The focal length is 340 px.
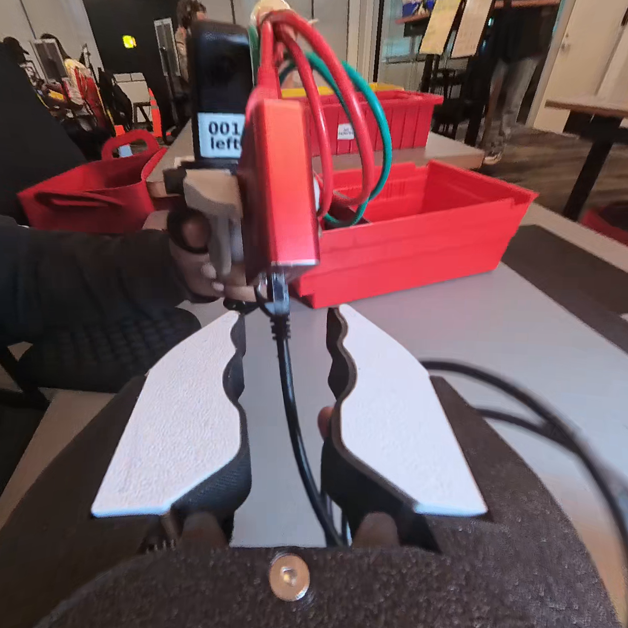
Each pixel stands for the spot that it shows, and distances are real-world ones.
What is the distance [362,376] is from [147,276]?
0.301m

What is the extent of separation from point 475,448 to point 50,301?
39.9 centimetres

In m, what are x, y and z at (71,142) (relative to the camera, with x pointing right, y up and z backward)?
(-0.749, 0.520, -1.041)

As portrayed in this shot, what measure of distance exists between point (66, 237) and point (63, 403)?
169 millimetres

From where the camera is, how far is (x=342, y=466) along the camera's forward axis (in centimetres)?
6.9

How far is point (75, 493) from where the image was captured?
5.9cm

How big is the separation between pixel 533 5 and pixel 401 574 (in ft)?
12.733

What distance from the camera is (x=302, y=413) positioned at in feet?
0.968

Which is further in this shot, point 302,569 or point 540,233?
point 540,233

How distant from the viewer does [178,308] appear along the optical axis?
1.293 feet

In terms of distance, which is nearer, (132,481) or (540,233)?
(132,481)

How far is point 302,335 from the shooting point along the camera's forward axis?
15.06 inches

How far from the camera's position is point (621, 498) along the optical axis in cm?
23.7

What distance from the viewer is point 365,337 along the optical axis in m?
0.111

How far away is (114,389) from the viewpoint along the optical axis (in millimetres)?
309

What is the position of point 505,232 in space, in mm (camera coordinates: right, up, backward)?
(232, 96, -449)

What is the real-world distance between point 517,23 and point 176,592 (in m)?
3.866

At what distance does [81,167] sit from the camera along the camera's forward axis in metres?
0.982

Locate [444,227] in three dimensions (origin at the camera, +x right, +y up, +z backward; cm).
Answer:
(14.5, 9.4, -40.9)

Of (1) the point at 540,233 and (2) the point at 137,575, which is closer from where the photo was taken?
(2) the point at 137,575

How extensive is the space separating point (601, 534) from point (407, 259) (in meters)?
0.293
